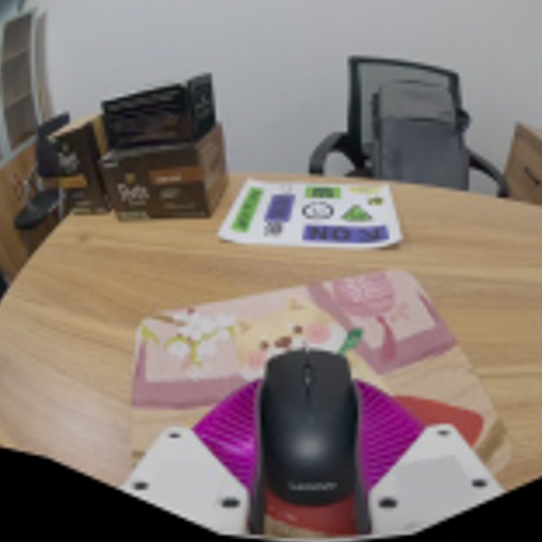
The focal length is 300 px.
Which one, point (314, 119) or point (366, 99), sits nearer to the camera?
point (366, 99)

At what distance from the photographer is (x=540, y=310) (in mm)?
214

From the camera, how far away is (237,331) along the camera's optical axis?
24.6 cm

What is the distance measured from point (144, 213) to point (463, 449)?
409mm

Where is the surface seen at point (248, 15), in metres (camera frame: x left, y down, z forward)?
(0.169, -1.214, 1.059)

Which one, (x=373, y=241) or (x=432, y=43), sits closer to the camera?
(x=373, y=241)

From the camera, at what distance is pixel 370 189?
0.393 meters

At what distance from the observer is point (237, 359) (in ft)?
0.742

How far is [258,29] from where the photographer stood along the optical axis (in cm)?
110.7

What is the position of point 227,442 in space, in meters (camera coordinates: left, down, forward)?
(0.017, 0.061, 0.095)

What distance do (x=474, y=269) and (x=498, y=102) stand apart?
1.442m

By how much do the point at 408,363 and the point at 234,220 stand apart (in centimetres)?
25.0

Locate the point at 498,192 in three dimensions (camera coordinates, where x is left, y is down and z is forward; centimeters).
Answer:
(-68.5, -24.4, 71.5)

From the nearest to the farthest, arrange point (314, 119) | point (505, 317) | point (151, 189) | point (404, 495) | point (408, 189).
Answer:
point (404, 495) → point (505, 317) → point (151, 189) → point (408, 189) → point (314, 119)

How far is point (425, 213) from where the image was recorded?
34.5 centimetres

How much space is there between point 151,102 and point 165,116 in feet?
0.086

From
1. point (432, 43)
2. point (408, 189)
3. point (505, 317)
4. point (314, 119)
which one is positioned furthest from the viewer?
point (314, 119)

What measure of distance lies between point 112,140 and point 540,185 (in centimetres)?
118.8

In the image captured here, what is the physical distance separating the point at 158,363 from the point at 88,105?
6.848 feet

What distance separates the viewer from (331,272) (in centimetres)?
28.6

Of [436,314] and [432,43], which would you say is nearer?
[436,314]

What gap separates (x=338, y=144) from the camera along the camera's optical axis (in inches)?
37.39

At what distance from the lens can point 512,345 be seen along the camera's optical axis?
0.196 m
